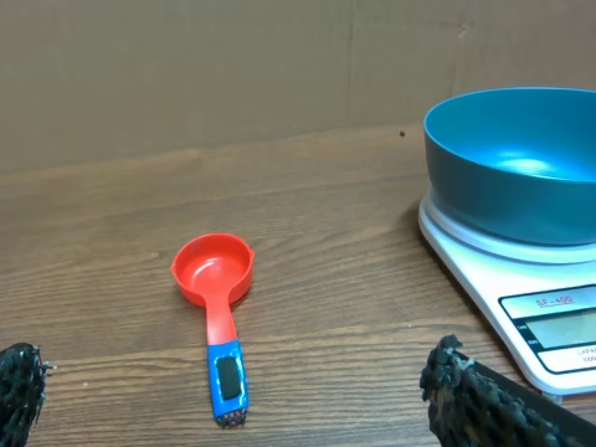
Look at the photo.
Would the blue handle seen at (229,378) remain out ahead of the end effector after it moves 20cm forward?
no
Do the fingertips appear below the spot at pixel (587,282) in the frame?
yes
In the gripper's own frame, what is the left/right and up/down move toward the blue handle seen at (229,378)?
left: 0.6cm; down: 12.1cm
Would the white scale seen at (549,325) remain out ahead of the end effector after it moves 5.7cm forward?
yes
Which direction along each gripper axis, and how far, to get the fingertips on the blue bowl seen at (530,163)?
right: 25.9cm; down: 3.5cm; forward: 27.4cm
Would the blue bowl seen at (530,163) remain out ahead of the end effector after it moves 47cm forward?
no
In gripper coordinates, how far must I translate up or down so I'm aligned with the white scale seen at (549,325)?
down: 9.3cm
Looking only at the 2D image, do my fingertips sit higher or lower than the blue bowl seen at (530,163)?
lower
